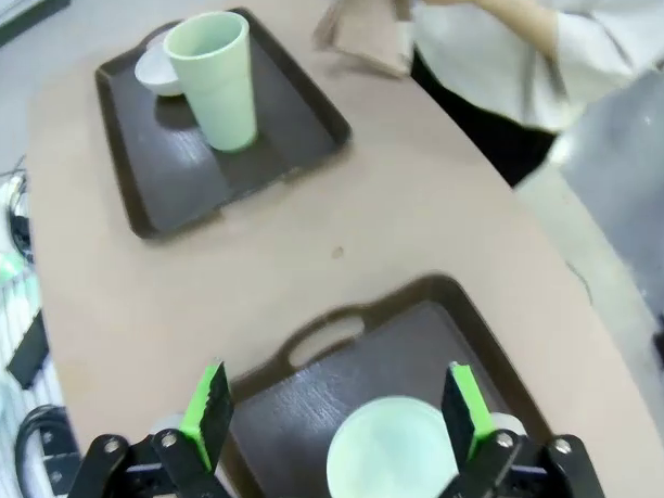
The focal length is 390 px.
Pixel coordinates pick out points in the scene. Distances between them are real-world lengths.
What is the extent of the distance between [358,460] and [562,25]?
0.488m

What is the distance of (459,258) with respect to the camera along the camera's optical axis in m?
0.417

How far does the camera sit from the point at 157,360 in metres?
0.367

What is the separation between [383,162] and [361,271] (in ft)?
0.479

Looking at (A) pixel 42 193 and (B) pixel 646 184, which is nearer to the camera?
(A) pixel 42 193

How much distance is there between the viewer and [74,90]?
54.5cm

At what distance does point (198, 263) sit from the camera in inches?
16.25

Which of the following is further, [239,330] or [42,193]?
[42,193]

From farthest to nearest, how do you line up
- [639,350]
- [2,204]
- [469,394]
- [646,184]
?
[646,184] > [639,350] > [2,204] > [469,394]

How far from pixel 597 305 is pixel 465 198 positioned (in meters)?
1.229

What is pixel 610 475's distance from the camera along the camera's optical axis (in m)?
0.308

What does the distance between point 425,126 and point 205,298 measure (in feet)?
1.147

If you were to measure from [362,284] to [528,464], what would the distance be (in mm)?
322

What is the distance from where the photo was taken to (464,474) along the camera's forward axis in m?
0.076

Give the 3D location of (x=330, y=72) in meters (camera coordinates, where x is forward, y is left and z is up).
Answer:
(0.539, 0.002, 0.259)

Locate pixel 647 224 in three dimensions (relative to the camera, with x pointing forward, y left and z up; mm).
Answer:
(1362, -1411, 126)

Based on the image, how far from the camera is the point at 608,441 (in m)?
0.326

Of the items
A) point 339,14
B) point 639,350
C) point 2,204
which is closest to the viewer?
point 339,14

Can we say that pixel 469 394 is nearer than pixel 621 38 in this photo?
Yes

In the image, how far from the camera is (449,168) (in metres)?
0.467

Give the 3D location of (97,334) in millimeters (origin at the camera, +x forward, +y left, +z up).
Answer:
(377, 261, -93)

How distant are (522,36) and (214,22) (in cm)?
34.8

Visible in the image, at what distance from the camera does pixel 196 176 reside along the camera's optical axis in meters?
0.455
